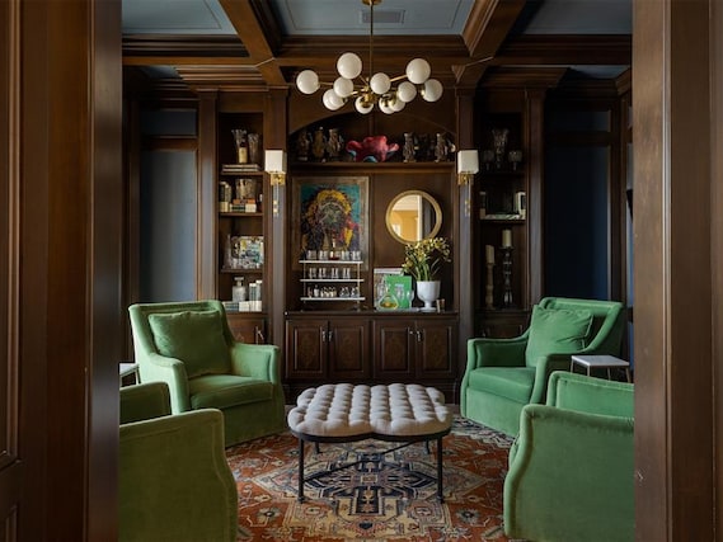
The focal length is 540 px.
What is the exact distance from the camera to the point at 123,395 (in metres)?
2.22

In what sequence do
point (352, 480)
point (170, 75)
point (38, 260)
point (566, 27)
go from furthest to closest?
point (170, 75) > point (566, 27) > point (352, 480) > point (38, 260)

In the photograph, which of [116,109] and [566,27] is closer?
[116,109]

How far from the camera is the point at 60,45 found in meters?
1.32

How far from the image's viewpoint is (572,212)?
5.29 meters

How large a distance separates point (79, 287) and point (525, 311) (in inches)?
170

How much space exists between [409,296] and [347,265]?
71cm

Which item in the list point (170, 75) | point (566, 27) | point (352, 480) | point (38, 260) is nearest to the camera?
point (38, 260)

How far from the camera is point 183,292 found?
544 centimetres

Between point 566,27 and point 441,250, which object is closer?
point 566,27

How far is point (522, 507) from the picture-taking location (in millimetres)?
2245

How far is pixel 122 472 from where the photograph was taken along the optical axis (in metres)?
1.91

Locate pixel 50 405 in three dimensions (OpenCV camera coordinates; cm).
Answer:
(-74, 32, 131)

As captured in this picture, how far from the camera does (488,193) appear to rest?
5375mm

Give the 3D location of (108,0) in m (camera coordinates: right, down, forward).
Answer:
(-0.67, -0.71, 1.44)

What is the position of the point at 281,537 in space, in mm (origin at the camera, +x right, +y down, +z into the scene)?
(-372, 1242, 2521)

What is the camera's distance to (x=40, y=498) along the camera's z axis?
1295mm

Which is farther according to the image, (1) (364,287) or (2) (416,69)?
(1) (364,287)

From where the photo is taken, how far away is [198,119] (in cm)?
528

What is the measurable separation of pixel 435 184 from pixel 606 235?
68.9 inches

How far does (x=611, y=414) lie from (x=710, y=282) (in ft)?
3.51

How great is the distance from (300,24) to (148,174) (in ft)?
7.38

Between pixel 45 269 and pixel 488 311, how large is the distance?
424 centimetres
